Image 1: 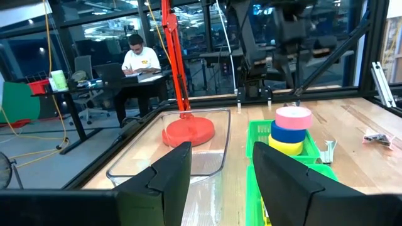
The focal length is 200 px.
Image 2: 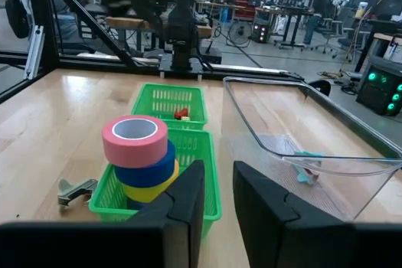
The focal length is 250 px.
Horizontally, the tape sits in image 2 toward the left.
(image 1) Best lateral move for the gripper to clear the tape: left.
